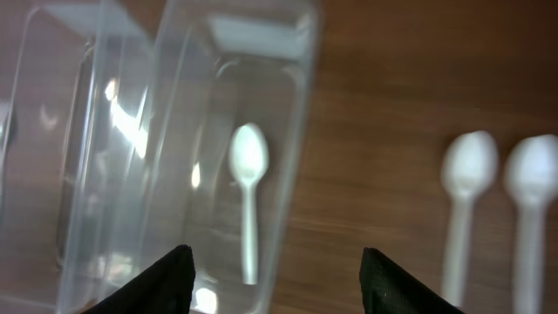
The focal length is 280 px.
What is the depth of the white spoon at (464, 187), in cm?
26.8
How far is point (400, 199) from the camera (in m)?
0.28
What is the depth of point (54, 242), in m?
0.34
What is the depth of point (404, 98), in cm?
29.1
